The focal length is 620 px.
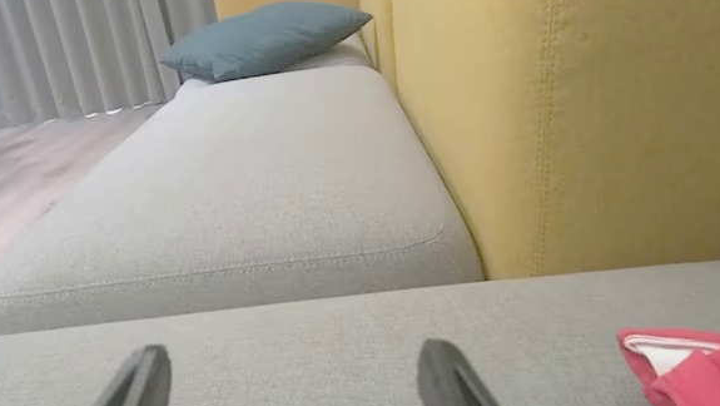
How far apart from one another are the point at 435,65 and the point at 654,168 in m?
0.44

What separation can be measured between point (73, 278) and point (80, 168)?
2.06 metres

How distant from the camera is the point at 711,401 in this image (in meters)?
0.22

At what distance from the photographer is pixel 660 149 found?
52.4 cm

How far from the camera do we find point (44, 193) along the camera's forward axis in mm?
2220

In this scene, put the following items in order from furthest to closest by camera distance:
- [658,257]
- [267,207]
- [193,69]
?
[193,69] > [267,207] > [658,257]

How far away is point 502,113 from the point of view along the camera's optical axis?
23.24 inches

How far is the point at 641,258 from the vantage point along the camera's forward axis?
1.821ft

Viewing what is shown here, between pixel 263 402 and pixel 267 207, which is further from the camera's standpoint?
pixel 267 207

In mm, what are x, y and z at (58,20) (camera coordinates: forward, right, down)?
(3592, -1740, -1051)

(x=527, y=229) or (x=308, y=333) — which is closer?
(x=308, y=333)

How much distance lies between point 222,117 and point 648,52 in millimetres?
799

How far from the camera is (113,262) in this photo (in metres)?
0.63

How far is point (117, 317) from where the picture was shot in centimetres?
60.3

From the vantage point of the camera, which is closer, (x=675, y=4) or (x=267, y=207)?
(x=675, y=4)

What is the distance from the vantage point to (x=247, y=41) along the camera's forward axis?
5.553 feet

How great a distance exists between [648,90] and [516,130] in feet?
0.34

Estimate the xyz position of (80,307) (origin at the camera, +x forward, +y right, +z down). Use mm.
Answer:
(601, -287, 105)

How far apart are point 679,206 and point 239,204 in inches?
16.68

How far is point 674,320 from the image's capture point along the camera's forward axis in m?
0.37

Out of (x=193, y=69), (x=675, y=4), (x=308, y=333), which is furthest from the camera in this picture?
(x=193, y=69)

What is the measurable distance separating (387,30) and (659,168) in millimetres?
1204

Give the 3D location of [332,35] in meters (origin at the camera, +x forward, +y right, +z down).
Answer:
(1.775, -0.081, -0.444)
